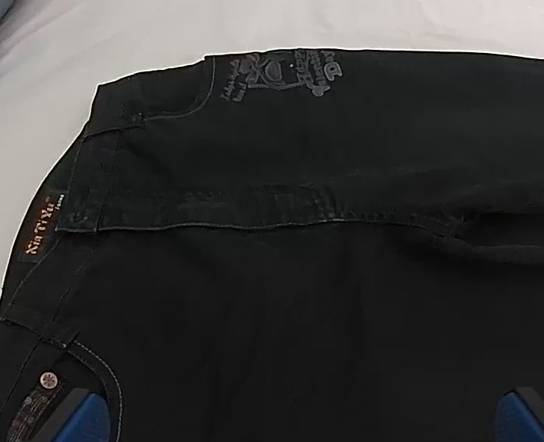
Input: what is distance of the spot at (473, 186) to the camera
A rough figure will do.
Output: 11 inches.
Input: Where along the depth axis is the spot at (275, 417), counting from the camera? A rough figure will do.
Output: 8 inches.
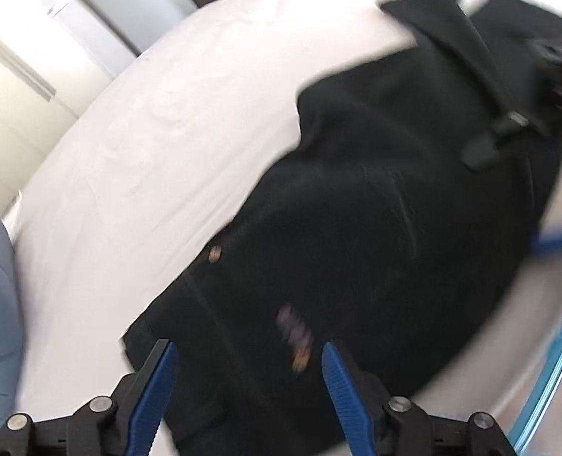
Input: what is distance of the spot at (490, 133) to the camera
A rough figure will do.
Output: 8 inches.
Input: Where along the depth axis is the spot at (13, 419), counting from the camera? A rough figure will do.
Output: 2 inches.
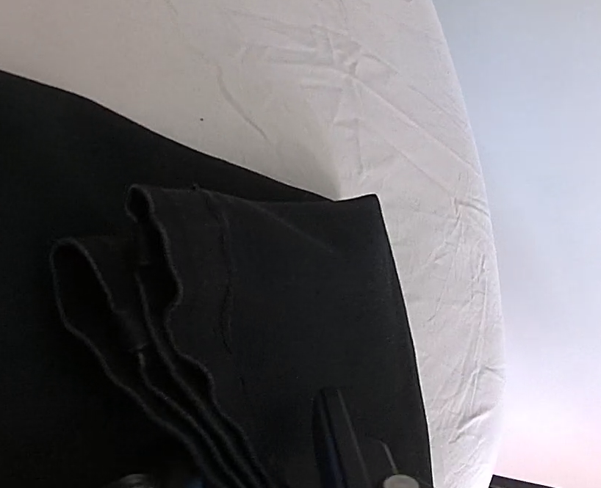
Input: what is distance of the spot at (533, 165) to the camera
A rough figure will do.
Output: 44 inches.
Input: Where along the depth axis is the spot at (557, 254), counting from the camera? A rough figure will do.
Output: 44 inches.
